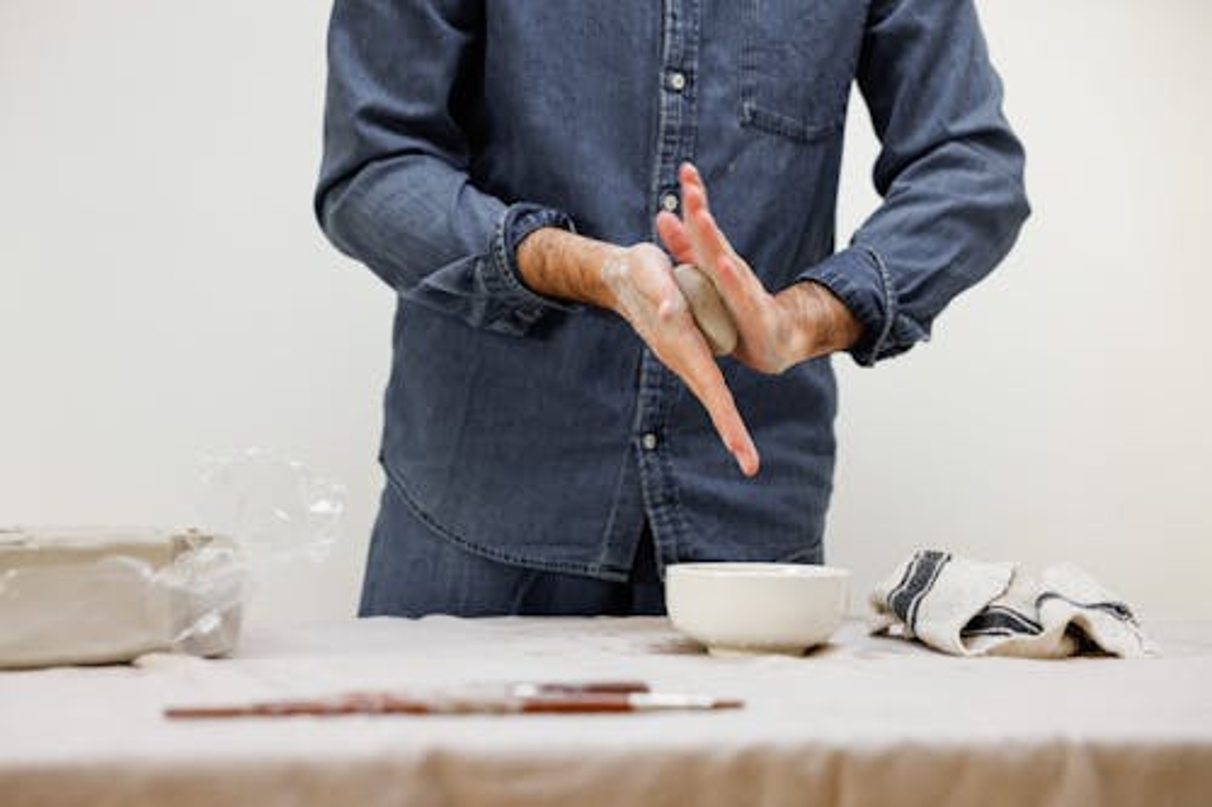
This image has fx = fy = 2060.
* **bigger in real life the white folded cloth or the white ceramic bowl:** The white folded cloth.
